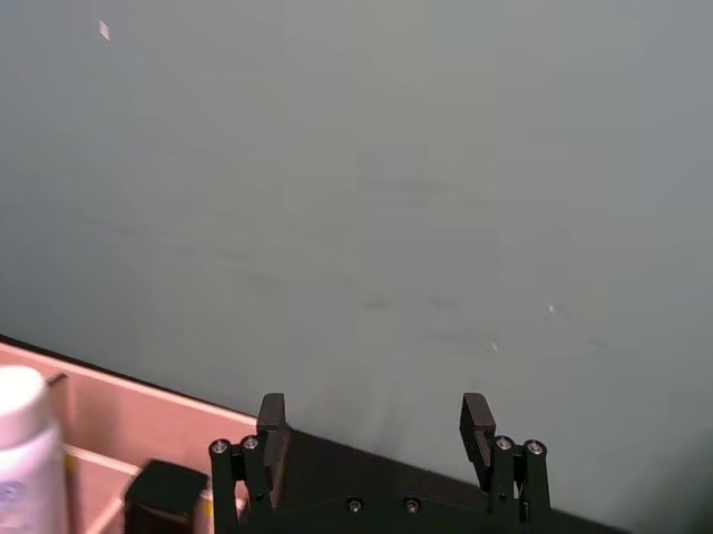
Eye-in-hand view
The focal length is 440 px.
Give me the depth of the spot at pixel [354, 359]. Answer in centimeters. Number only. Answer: 45.3
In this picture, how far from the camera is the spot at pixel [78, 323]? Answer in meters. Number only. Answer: 0.513
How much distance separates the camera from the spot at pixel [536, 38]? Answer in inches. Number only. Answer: 12.8
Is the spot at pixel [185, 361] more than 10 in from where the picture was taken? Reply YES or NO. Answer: YES
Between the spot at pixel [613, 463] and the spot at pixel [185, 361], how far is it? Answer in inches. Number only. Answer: 18.3
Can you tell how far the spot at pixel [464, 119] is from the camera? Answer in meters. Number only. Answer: 0.355
